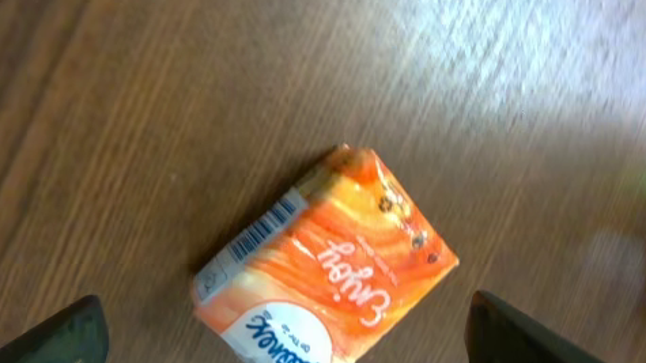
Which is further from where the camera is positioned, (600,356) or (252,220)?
(600,356)

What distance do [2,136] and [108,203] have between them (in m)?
0.037

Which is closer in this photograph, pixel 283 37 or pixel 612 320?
pixel 283 37

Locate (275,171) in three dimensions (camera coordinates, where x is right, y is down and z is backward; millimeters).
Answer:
(-17, -3, -156)

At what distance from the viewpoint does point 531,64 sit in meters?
0.185

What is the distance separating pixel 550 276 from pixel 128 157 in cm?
18.7

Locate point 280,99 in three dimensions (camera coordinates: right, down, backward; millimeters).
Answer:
(-15, -28, -152)

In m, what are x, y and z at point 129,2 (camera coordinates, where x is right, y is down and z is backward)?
(-0.060, -0.056, -0.130)

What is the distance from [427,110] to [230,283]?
98mm

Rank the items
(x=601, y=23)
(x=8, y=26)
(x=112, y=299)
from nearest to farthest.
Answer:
(x=8, y=26), (x=112, y=299), (x=601, y=23)

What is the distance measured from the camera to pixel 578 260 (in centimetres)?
21.3

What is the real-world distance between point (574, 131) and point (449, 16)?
0.261ft

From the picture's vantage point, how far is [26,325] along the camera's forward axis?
137 millimetres

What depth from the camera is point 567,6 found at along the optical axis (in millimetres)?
187

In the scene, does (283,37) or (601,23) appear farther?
(601,23)

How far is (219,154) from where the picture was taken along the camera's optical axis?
0.148 metres

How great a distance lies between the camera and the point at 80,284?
0.460 ft

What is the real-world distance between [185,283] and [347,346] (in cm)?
5.8

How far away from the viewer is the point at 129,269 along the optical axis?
14.5 cm

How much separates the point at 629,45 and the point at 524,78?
0.190ft

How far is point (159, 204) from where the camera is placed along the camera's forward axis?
0.144 metres

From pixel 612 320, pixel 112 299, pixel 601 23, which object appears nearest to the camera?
pixel 112 299

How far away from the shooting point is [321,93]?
0.157 metres
